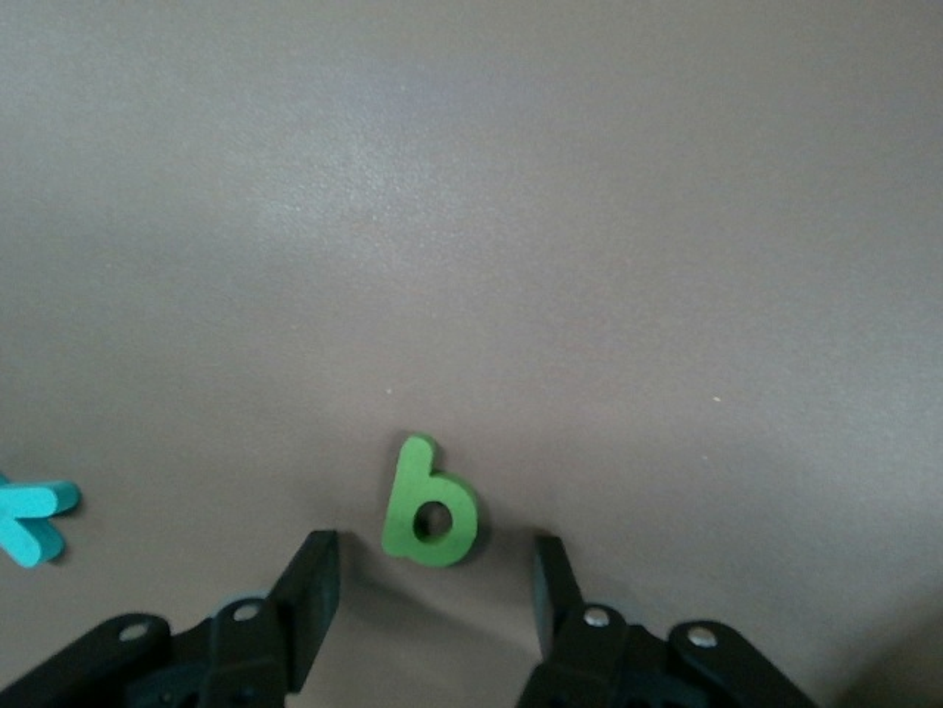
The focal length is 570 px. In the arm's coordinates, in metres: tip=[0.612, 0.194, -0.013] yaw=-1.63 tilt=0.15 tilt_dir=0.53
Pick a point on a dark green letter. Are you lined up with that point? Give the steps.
Dark green letter: at (428, 509)
Going straight down, the gripper lands at: (437, 564)
Error right in the picture ~ -0.001 m
Error up in the picture ~ 0.017 m
Picture right, in the arm's axes = (cos(yaw), sin(yaw)) = (cos(-1.63), sin(-1.63)) = (-0.059, -0.998)
Picture up, in the arm's axes = (-sin(yaw), cos(yaw)) = (0.998, -0.059)
Move = error right * picture right + error up * picture up = -0.001 * (-0.059, -0.998) + 0.017 * (0.998, -0.059) = (0.017, 0.000) m
Target = tip + move = (0.612, 0.194) + (0.017, 0.000) = (0.629, 0.194) m
Length of the move = sqrt(0.017**2 + 0.000**2) = 0.017 m
Lined up (within 0.02 m)? 0.017 < 0.02, so yes
